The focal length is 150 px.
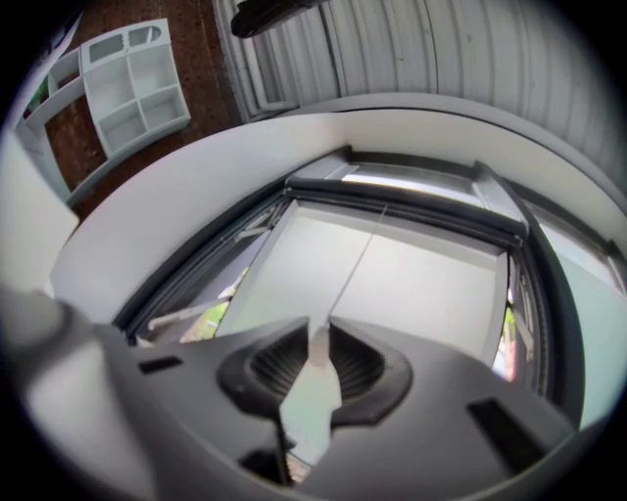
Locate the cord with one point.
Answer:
[357,264]

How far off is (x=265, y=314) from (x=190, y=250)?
32.3cm

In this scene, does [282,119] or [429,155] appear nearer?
[282,119]

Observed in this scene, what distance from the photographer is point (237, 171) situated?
452mm

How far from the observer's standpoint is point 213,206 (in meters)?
0.424

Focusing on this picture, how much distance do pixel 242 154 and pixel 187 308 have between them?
55.6cm

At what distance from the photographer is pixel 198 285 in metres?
0.405

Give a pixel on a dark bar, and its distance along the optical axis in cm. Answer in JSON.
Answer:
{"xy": [411, 197], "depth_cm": 34.4}

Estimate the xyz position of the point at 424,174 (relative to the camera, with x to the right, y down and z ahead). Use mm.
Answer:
(690, -459, 762)

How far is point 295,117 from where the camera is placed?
0.551 m

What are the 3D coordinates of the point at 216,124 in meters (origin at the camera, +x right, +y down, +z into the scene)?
(-1.006, -1.223, 1.054)

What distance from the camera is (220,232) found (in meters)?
0.433

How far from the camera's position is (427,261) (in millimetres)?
369

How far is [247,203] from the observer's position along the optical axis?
504 millimetres

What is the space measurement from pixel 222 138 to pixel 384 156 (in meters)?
0.993

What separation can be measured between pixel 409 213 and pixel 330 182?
10.86 inches

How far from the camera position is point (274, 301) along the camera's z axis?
19.11 inches

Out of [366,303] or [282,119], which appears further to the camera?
[282,119]

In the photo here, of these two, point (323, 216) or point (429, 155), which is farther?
point (429, 155)
